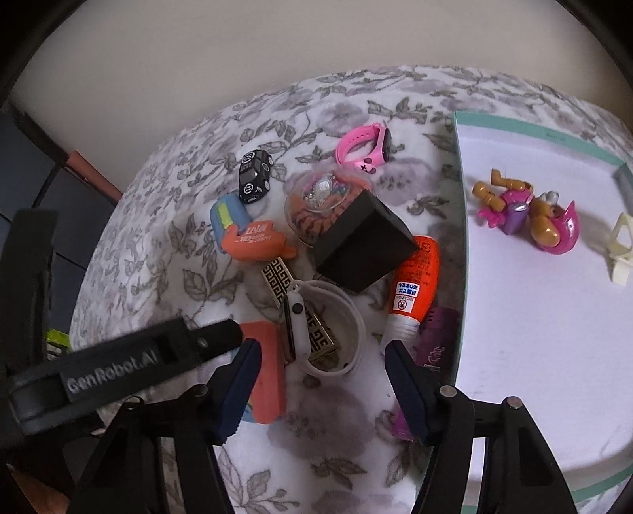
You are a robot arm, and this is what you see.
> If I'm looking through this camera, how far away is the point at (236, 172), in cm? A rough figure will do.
Roughly 29 centimetres.
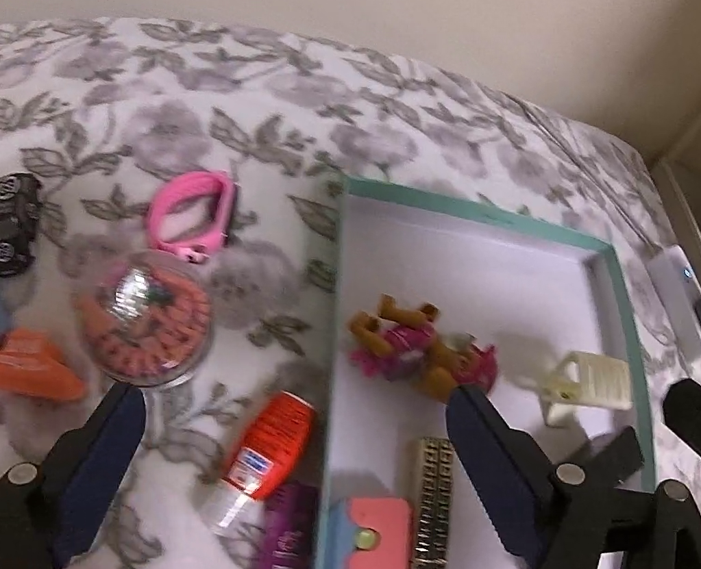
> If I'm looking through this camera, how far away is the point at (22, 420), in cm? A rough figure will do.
Roughly 16 centimetres.
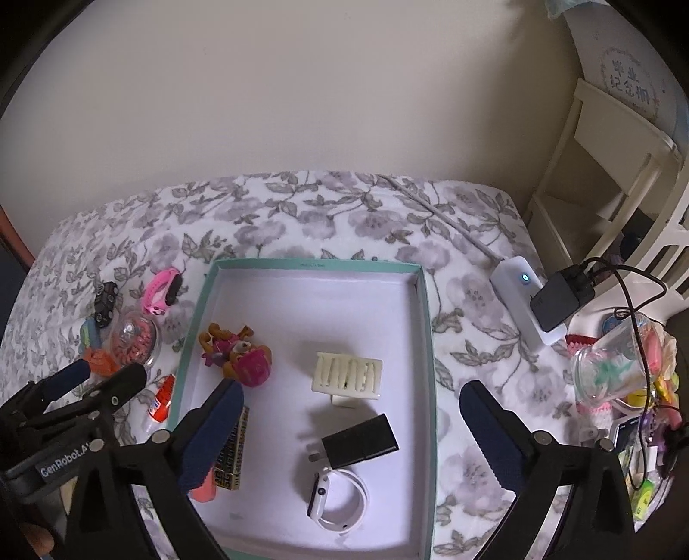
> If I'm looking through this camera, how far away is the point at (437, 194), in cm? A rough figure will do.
Roughly 38 centimetres.
